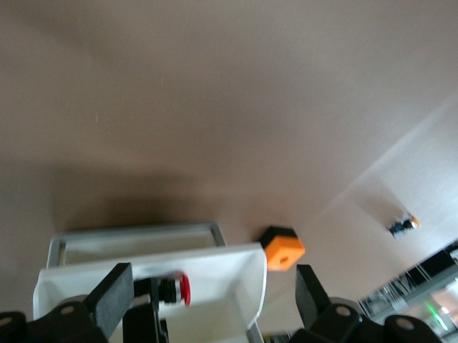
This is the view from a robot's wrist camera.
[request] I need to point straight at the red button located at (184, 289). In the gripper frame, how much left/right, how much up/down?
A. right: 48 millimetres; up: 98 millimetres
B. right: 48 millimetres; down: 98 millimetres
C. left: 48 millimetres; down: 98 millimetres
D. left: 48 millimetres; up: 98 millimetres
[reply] C. left: 48 millimetres; down: 98 millimetres
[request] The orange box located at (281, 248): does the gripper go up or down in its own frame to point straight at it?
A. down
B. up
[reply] A. down
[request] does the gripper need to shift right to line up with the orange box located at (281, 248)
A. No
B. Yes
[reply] B. Yes
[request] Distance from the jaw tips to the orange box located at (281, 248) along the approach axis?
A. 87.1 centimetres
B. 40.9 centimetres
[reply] B. 40.9 centimetres
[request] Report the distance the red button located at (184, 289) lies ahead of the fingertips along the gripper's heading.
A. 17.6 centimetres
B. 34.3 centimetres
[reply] A. 17.6 centimetres
